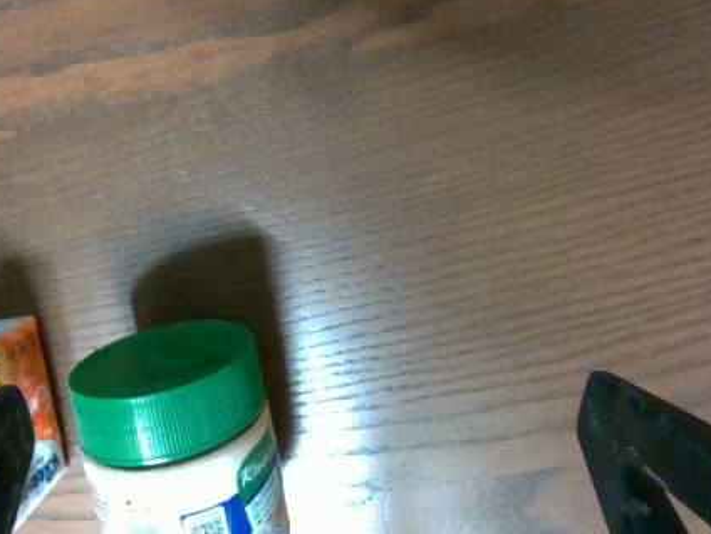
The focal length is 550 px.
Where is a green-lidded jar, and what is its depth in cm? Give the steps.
Position in the image: (173, 424)
Endpoints: (84, 454), (271, 421)
Size in pixels = sqrt((271 - 84)**2 + (454 - 421)**2) = 190 px
Real size ~ 6.0 cm
Depth = focal length * real size / size in pixels = 550 * 6.0 / 190 = 17.4 cm
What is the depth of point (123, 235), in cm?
22.1
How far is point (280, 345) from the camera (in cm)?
22.4
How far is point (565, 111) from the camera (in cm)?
19.8
